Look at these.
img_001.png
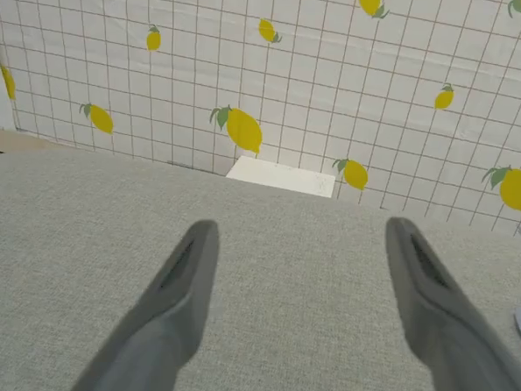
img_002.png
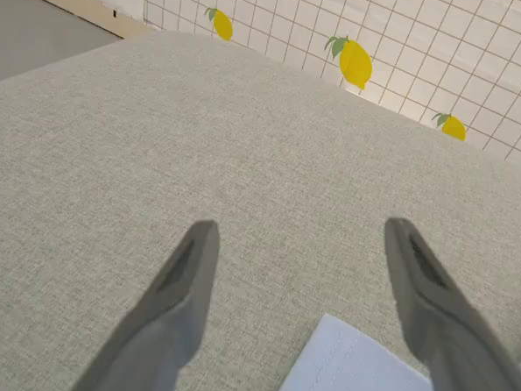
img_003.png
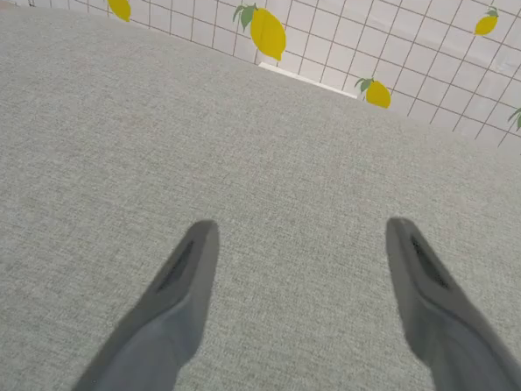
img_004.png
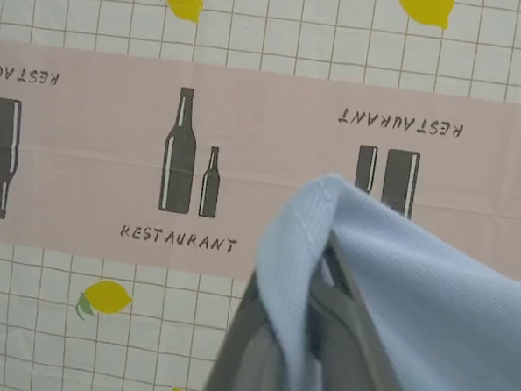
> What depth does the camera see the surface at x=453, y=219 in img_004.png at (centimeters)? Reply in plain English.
The surface at x=453, y=219 in img_004.png lies at roughly 59.6 cm from the camera.
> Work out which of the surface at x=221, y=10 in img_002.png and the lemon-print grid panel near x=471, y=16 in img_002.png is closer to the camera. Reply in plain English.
The surface at x=221, y=10 in img_002.png and the lemon-print grid panel near x=471, y=16 in img_002.png differ in depth, and the closer of them is the lemon-print grid panel near x=471, y=16 in img_002.png.
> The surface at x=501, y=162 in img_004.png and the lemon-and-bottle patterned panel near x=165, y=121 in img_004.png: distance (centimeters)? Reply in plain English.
Measured point to point, the surface at x=501, y=162 in img_004.png and the lemon-and-bottle patterned panel near x=165, y=121 in img_004.png are 48.7 cm apart.
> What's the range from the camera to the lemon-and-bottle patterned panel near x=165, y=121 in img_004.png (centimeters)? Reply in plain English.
Measured from the camera, the lemon-and-bottle patterned panel near x=165, y=121 in img_004.png is 63.1 cm away.
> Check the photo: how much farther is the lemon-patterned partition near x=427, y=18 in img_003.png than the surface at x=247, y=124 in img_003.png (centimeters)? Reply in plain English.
The depth gap between the surface at x=247, y=124 in img_003.png and the farther lemon-patterned partition near x=427, y=18 in img_003.png is 46.7 cm.
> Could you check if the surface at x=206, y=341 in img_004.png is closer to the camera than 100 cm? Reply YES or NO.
YES
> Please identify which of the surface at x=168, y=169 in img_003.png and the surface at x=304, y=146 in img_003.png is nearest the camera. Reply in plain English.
Looking at the surface at x=168, y=169 in img_003.png and the surface at x=304, y=146 in img_003.png, the camera sits closer to the surface at x=168, y=169 in img_003.png.
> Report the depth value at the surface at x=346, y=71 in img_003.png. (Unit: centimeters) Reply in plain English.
As far as I can tell, the surface at x=346, y=71 in img_003.png is 86.8 cm from the camera.
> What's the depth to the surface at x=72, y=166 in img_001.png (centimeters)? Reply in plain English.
Measured from the camera, the surface at x=72, y=166 in img_001.png is 42.0 cm away.
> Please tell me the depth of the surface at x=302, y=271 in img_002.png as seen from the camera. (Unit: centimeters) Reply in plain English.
The surface at x=302, y=271 in img_002.png lies at roughly 23.8 cm from the camera.
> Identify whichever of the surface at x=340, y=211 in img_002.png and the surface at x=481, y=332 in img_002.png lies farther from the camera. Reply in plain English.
Out of the surface at x=340, y=211 in img_002.png and the surface at x=481, y=332 in img_002.png, the one further from the camera is the surface at x=340, y=211 in img_002.png.
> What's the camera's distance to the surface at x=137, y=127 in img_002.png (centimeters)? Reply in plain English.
From the lens, the surface at x=137, y=127 in img_002.png is about 31.3 cm away.
